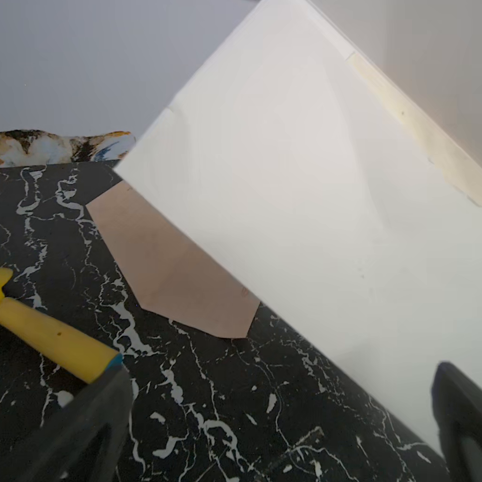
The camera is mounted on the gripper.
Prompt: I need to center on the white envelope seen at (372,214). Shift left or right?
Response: right

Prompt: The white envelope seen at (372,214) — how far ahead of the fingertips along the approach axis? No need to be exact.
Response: 6 cm

